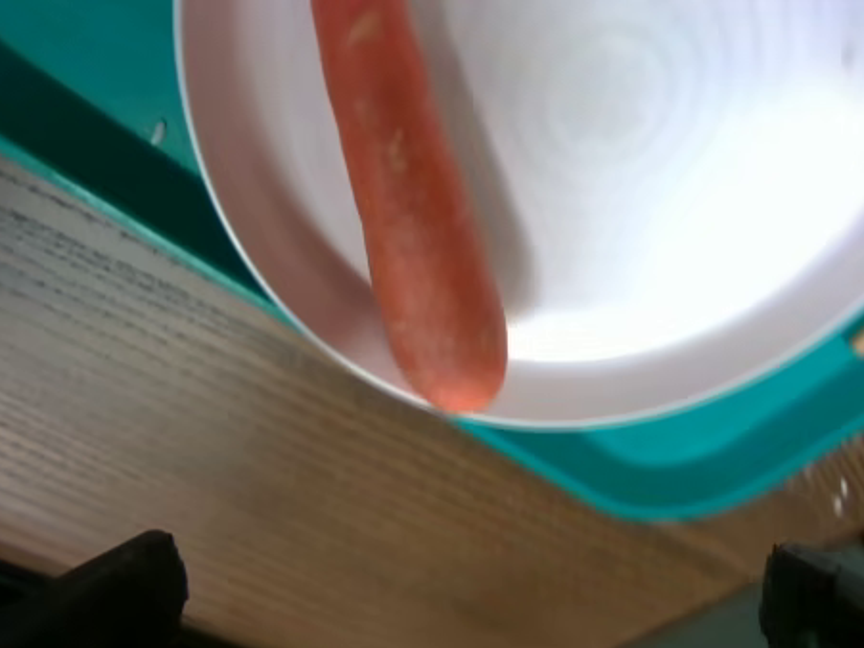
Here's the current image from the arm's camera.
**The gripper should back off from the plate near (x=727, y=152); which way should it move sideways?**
Left

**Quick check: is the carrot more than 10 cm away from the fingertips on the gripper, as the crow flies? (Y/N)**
N

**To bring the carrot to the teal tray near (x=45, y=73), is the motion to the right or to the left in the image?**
Left

